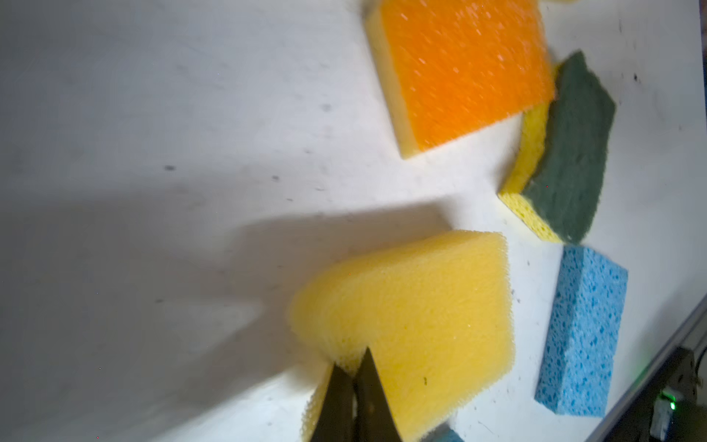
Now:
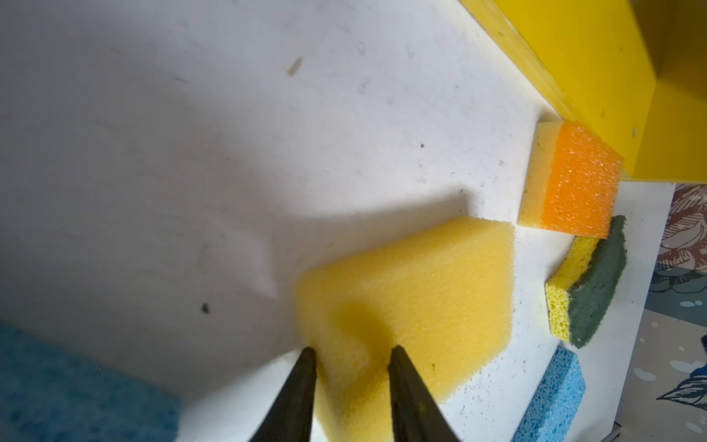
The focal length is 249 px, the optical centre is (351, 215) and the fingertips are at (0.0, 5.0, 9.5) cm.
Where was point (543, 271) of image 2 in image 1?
[487, 182]
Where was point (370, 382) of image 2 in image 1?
out of view
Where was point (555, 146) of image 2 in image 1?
[388, 41]
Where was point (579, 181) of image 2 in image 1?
[450, 61]
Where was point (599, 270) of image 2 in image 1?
[560, 143]
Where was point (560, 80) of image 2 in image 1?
out of view
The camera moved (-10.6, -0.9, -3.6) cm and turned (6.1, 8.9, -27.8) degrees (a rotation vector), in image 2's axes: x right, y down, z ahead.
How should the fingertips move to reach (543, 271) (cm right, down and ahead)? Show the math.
Match in image 1: (487, 182)
Lens distortion: small
Corrected for the turn = (487, 182) rotated by (-6.1, -8.9, 27.8) degrees = (436, 263)
Shift in x = 436 - 543 = -107 px
Pixels from centre = 436 - 351 = 85 px
Depth = (focal length · move right - pixels from centre · move ahead) / shift = (249 · (-10.6) - 85 · (-3.6)) / (-107) = (-2639.4 - (-306)) / (-107) = -2333.4 / (-107) = 21.8 cm
Right of the camera ≈ 16.8 cm
Down from the camera ≈ 4.6 cm
Offset = (right, down, depth) - fingertips = (16.8, 4.6, 21.8) - (0.0, 5.0, 9.5) = (16.8, -0.4, 12.3) cm
Between the fingers? no
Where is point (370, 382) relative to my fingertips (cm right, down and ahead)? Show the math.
Match in image 1: out of view, so can't triangulate
Estimated depth ≈ 9.2 cm
Right of the camera ≈ 0.7 cm
Down from the camera ≈ 5.8 cm
Offset = (right, down, depth) - fingertips = (0.7, 5.8, 9.2) - (0.0, 5.0, 9.5) = (0.7, 0.8, -0.3) cm
Between the fingers? yes
